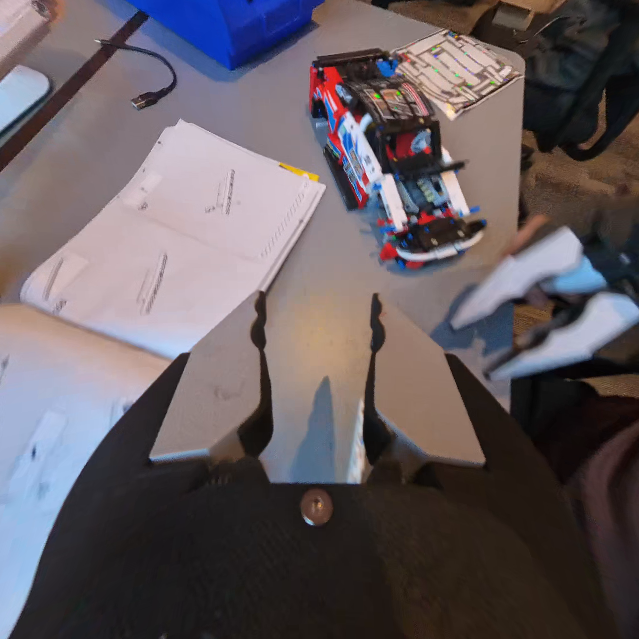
Query: Is the sticker sheet at 453,65 nearer to the camera than the blue bin at 228,24, or the other way round?
Result: The blue bin
Query: Is the separation between the open instruction book at 166,242 and the camera under 20 cm?
Result: No
Query: Could you work out the distance between the spot at 535,113 and the table at 328,269?
Result: 100.7 cm
Query: Find the difference in distance from the camera, the table at 328,269 versus the spot at 133,569.
Result: 25.3 cm
Query: I need to know: is the spot at 632,324 over 7.5 cm from the camera?
Result: Yes
